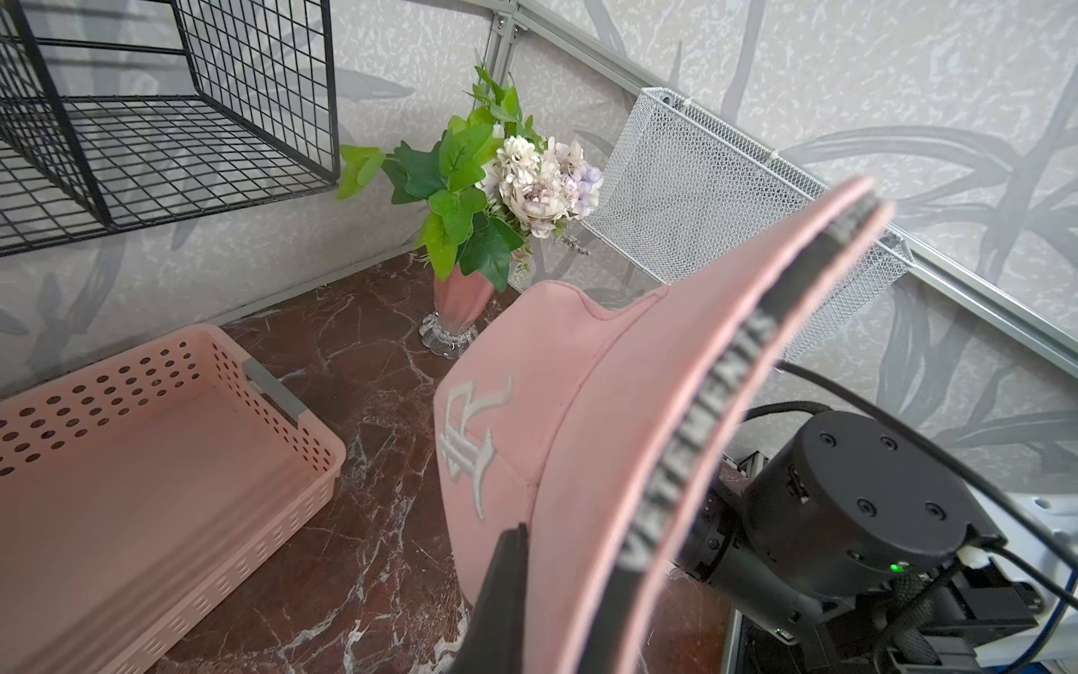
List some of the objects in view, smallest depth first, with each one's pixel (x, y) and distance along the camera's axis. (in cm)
artificial flower bouquet: [491, 183]; 36.6 cm
pink flower vase: [460, 299]; 51.0 cm
white mesh basket: [683, 187]; 57.7 cm

